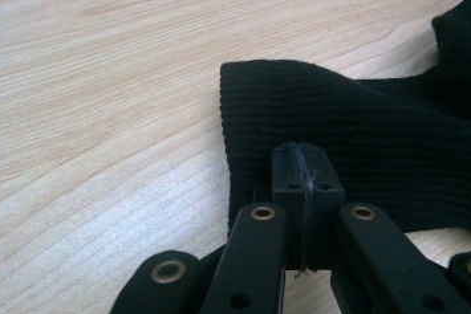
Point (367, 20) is 0 centimetres above the tabletop.
